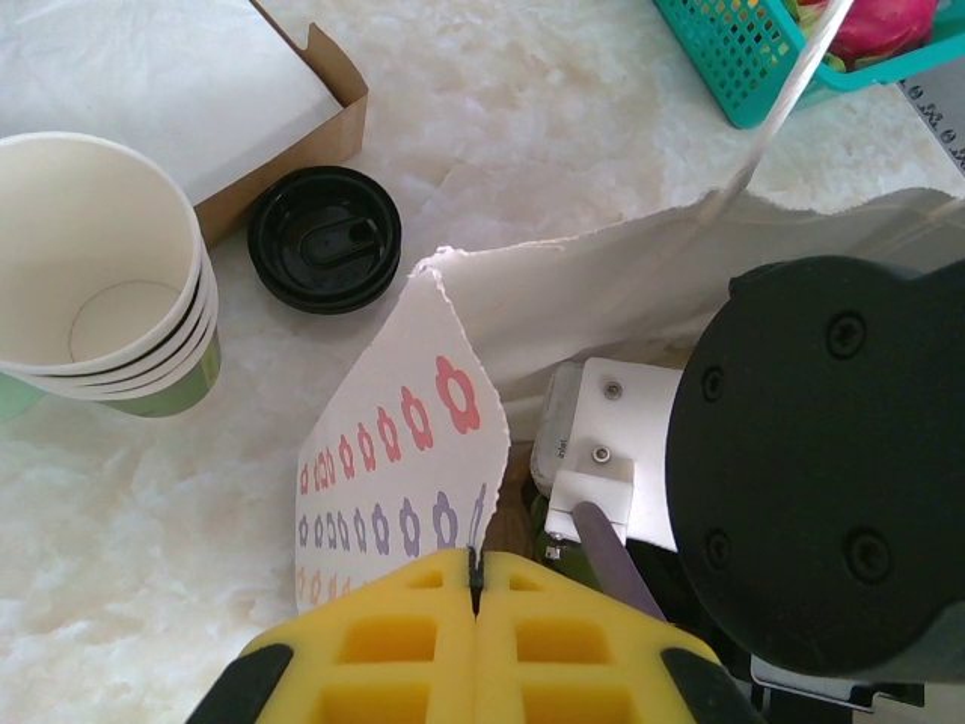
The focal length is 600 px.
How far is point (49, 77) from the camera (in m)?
0.338
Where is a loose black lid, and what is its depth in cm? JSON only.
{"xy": [323, 239], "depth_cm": 36.8}
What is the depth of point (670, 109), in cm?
49.9
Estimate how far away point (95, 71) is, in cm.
34.6
